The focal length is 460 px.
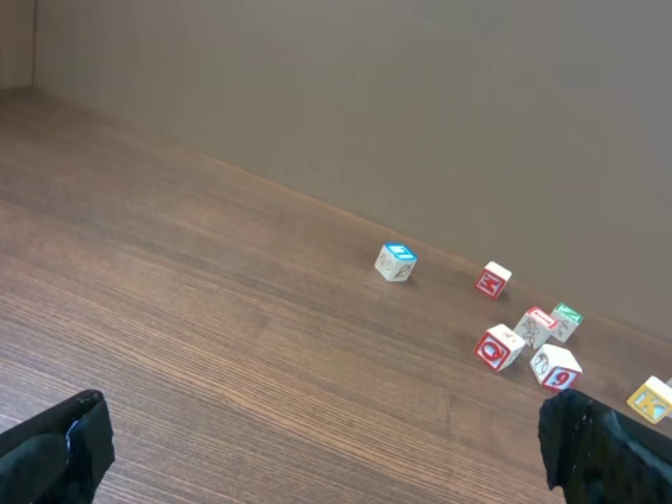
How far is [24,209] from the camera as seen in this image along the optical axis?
398mm

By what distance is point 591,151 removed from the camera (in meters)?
0.55

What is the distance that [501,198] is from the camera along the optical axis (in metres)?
0.59

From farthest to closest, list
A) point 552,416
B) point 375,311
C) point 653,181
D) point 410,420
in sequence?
point 653,181
point 375,311
point 410,420
point 552,416

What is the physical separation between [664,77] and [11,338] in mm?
659

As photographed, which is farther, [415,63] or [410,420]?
[415,63]

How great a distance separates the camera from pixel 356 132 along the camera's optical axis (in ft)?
1.94

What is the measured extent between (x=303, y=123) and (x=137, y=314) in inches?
13.95

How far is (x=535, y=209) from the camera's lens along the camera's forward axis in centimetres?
58.8

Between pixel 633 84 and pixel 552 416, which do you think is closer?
pixel 552 416

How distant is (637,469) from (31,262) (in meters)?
0.39

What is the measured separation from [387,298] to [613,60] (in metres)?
0.37

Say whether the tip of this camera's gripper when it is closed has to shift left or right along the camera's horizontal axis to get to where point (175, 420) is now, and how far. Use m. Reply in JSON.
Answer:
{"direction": "left", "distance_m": 0.096}

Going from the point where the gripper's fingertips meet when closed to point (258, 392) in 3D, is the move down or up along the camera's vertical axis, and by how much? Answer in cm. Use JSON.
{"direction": "down", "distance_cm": 6.3}

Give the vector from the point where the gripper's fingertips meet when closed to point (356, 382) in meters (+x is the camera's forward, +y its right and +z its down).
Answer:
(0.258, 0.017, 0.068)

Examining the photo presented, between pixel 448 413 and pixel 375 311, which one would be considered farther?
pixel 375 311

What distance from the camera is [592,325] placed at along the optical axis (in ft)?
1.93

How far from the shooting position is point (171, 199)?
1.637ft

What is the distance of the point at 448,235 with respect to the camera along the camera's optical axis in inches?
24.60

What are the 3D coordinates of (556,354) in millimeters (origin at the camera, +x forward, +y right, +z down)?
(435, 212, 99)

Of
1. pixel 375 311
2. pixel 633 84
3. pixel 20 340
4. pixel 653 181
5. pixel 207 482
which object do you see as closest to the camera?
pixel 207 482

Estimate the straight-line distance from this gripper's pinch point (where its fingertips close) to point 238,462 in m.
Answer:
0.20

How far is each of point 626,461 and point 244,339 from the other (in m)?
0.31

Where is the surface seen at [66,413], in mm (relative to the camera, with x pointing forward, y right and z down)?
(80, -48, 29)

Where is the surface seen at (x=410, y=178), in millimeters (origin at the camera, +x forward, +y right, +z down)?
(601, 99, -97)

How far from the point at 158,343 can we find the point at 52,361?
0.214 feet

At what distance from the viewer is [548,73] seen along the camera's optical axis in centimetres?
52.2
